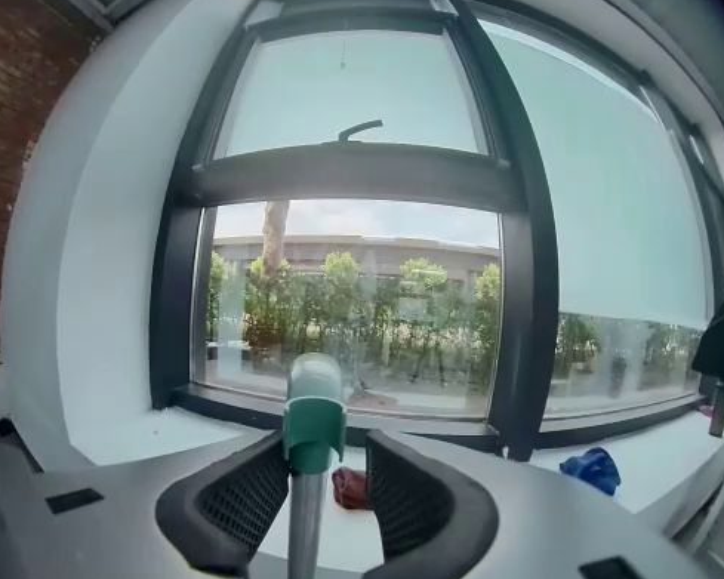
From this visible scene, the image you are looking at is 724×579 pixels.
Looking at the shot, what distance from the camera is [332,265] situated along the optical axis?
0.561 meters

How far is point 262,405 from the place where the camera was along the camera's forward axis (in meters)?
0.455

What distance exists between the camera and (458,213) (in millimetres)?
567

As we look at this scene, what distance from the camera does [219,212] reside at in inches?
22.73

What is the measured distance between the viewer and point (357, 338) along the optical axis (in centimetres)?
54.6

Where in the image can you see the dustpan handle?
[299,538]

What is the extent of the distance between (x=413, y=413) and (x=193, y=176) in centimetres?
89.0

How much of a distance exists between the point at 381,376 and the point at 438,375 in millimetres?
149

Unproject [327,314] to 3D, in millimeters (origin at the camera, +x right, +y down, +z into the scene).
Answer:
(-85, 63, 551)

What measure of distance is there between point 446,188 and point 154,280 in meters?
0.768

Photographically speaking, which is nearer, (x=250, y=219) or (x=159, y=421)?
(x=159, y=421)

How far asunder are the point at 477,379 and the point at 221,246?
2.615 feet

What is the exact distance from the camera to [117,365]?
0.306 metres

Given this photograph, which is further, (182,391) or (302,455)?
(182,391)

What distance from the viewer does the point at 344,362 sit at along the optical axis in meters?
0.540

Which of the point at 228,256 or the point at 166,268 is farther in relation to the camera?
the point at 228,256

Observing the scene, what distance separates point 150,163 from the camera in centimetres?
38.7

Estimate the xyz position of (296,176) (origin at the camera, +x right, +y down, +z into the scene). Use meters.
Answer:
(-0.155, -0.287, 0.523)
